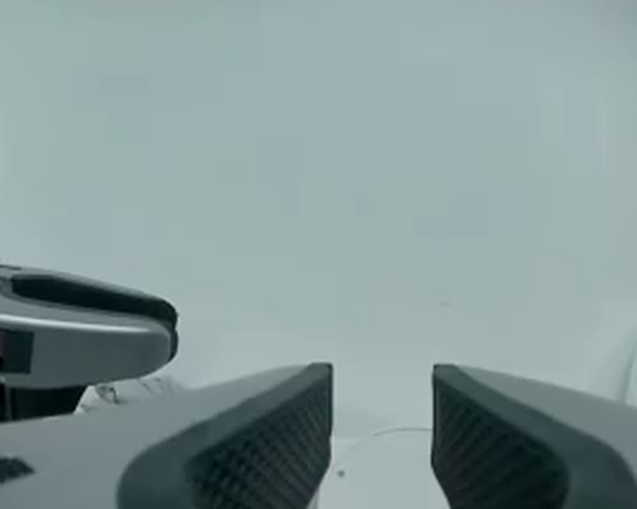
Question: Which sits closer to the camera, the spot at (81, 247) or the spot at (548, 69), in this frame?
Answer: The spot at (548, 69).

Question: What's the distance from my viewpoint to the spot at (576, 306)? No need to be exact.
Answer: 87 cm.

Question: need distance the spot at (325, 181) to the spot at (548, 69)
No need to be exact.
Answer: 78 cm.

Question: Need depth of the spot at (384, 235) from the camera. No need to be exact.
Answer: 92 cm.

Question: dist the spot at (491, 178) to the spot at (384, 235)? No need to be exact.
Answer: 34 cm.

Question: Give me the depth of the spot at (325, 181). No need to be exact.
Answer: 94 cm.

Question: Find the distance between the spot at (602, 256) and the camera. No need to be exact.
Answer: 85 cm.

